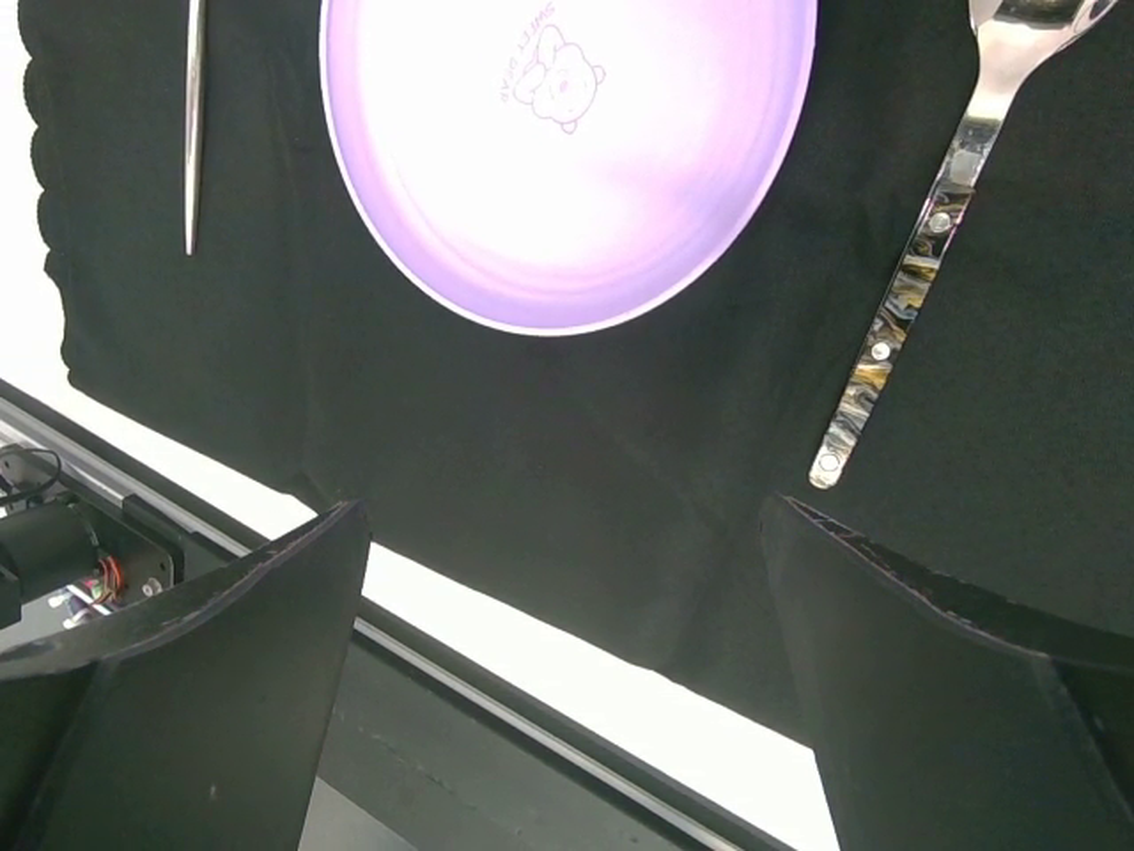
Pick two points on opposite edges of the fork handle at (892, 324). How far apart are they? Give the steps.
True size ≈ 14.7 cm
Endpoints: (820, 488), (1000, 81)
Apparent size = sqrt((1000 - 820)^2 + (488 - 81)^2) = 445 px
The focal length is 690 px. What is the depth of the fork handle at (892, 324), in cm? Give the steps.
Depth = focal length * true size / apparent size = 690 * 14.7 / 445 = 22.8 cm
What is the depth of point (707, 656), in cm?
31.7
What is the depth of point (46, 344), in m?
0.49
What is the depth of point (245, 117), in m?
0.35
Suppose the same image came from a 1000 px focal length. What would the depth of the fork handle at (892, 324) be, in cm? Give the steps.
Depth = focal length * true size / apparent size = 1000 * 14.7 / 445 = 33.0 cm
